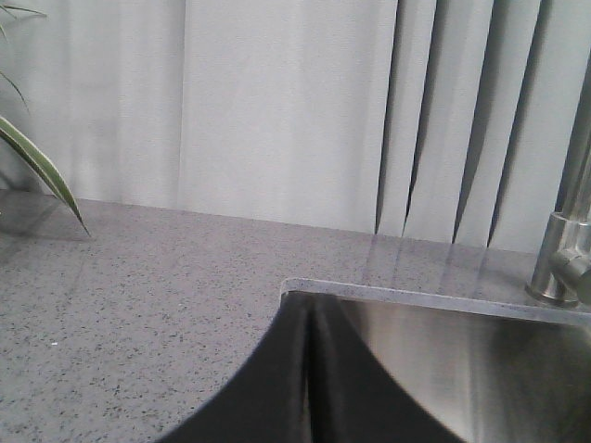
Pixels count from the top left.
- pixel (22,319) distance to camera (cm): 34.8
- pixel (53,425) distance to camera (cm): 25.9
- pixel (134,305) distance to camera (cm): 38.6
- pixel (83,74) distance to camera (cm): 58.2
